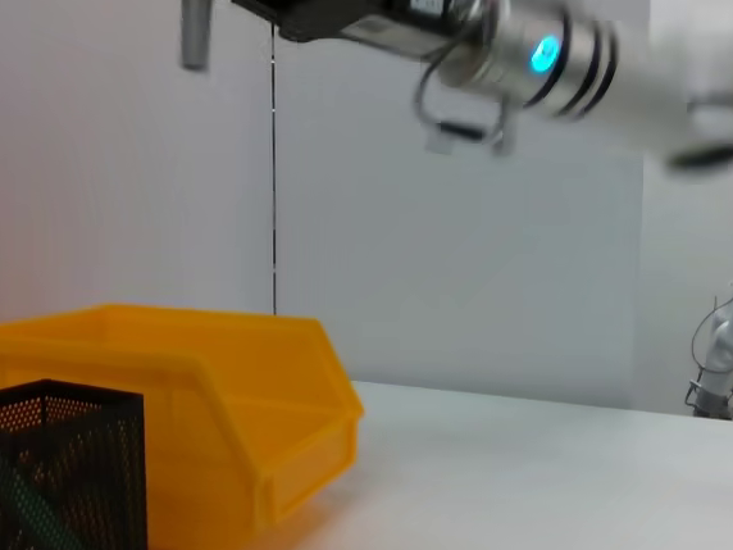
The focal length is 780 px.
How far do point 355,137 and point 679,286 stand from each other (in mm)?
1667

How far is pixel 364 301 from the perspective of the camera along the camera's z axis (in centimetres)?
88.4

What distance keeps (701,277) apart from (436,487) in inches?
75.15

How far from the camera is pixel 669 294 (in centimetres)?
226.9

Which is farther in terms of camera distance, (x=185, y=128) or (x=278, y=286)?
(x=278, y=286)

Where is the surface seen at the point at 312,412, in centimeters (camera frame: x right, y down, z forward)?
(-3.7, 9.3, 52.4)

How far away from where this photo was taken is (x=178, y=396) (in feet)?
1.364

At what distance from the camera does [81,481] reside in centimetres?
33.6

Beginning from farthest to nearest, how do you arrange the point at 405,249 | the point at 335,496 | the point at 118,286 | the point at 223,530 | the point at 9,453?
the point at 405,249 → the point at 118,286 → the point at 335,496 → the point at 223,530 → the point at 9,453

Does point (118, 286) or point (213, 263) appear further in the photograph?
point (213, 263)

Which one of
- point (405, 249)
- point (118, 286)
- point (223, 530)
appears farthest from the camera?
point (405, 249)

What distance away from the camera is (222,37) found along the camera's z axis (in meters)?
0.802

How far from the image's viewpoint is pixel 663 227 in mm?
2259

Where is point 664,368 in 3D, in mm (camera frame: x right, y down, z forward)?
(862, 272, 2292)

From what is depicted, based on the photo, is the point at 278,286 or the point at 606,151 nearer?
the point at 606,151

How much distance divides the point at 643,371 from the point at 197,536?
2.102 metres

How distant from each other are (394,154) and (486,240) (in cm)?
13.8

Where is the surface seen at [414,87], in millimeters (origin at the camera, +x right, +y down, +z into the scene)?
(51, -199, 838)

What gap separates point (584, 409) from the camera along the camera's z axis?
75.6 centimetres

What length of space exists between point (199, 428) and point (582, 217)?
1.666 feet

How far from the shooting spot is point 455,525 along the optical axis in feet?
1.612

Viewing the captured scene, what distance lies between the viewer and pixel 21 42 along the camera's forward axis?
565 mm

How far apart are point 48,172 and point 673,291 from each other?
79.33 inches
